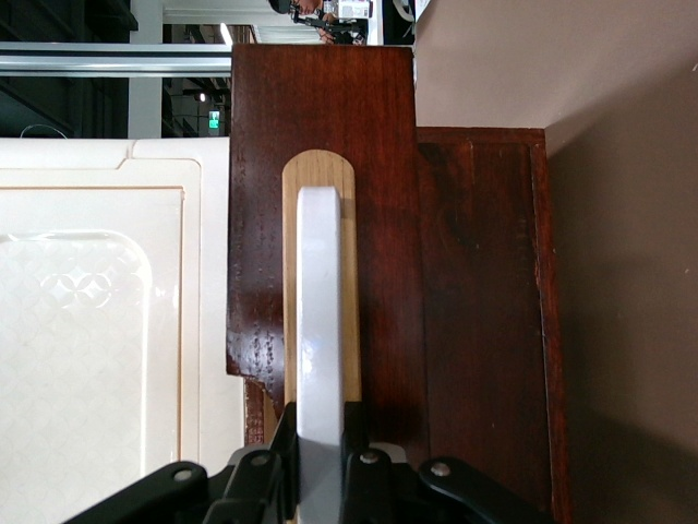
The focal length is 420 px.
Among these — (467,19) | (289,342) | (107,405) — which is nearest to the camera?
(289,342)

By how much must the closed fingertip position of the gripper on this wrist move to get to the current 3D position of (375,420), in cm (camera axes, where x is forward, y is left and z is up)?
(0.2, -2.1, -0.7)

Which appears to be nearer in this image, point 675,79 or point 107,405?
point 675,79

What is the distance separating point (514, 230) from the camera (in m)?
0.279

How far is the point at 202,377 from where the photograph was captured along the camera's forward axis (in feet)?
0.885

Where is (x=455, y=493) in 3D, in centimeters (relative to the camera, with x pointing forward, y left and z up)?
(9.9, -2.4, -5.3)

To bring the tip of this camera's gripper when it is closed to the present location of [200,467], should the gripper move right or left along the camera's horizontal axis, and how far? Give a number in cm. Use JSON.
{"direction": "left", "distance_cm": 2.8}

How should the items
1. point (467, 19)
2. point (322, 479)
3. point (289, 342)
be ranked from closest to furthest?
point (322, 479) < point (289, 342) < point (467, 19)

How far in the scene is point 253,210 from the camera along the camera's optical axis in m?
0.171

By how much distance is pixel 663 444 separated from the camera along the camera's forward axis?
18.4 cm

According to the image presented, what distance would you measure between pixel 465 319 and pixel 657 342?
0.108m

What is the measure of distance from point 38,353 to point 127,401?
0.064m

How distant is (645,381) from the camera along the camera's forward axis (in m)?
0.193

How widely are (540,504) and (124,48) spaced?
936 millimetres

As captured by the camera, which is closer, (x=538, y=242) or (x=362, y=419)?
(x=362, y=419)

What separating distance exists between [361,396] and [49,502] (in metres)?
0.240

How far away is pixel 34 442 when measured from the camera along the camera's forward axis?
0.867ft

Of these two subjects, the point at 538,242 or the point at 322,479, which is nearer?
the point at 322,479

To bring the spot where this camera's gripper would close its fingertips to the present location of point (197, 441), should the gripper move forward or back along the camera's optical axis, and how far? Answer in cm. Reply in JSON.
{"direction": "forward", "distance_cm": 10.3}

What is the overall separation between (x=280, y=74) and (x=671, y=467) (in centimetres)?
23.5

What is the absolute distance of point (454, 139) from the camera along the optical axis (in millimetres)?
281

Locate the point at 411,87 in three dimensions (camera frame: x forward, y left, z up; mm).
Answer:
(179, -25, 77)

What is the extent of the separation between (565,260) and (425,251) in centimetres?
8.5

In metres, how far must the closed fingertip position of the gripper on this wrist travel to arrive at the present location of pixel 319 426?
0.029

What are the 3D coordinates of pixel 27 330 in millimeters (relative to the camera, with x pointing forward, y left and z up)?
(268, 207, -40)

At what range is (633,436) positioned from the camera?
0.203 metres

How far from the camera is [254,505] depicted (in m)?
0.089
